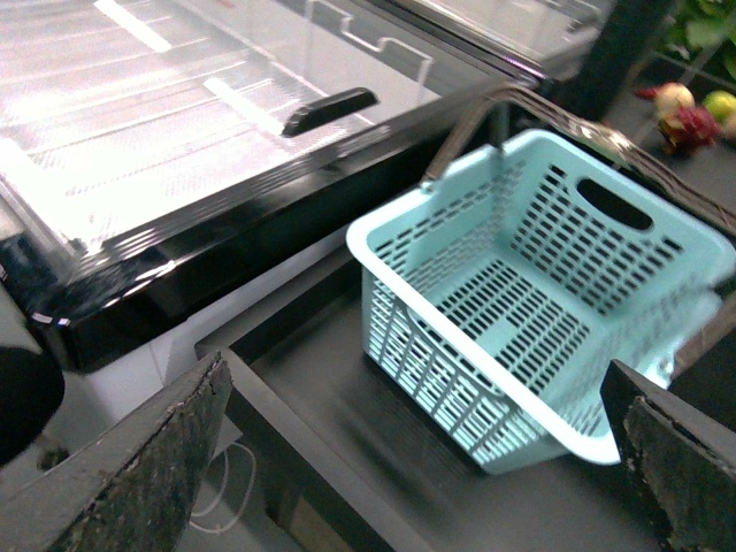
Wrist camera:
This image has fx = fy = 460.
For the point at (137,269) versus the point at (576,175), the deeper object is the point at (576,175).
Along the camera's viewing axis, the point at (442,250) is 581 mm out.
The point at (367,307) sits 454 mm from the camera.
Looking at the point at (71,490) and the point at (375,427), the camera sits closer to the point at (71,490).
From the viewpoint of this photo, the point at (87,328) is 353 mm away.
